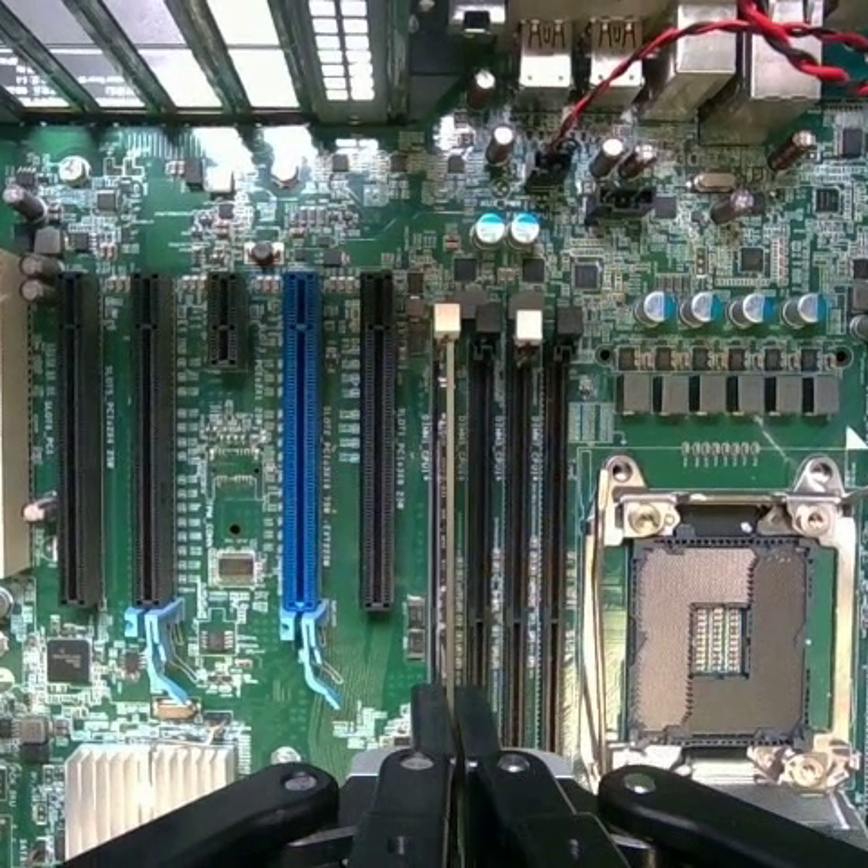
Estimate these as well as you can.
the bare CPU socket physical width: 49 millimeters
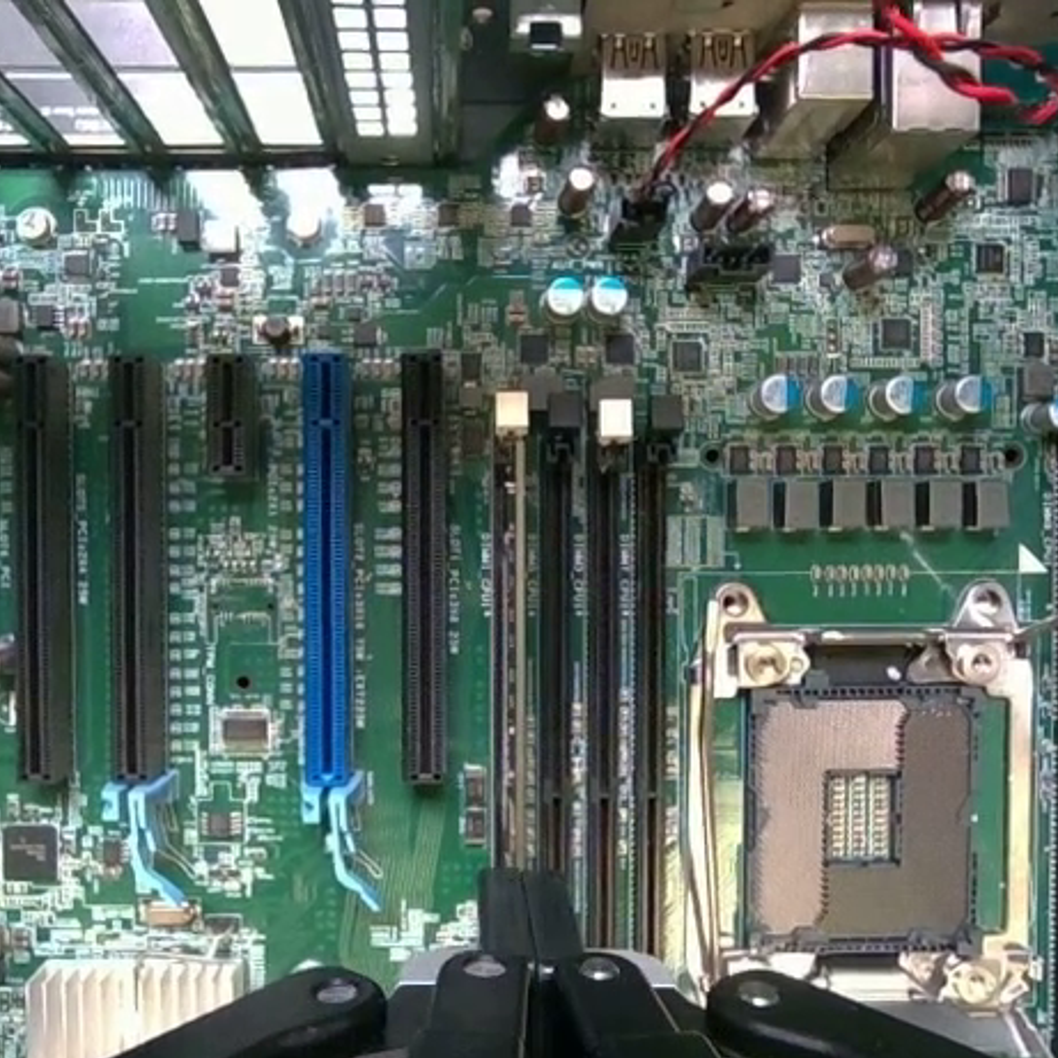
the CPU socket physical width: 50 millimeters
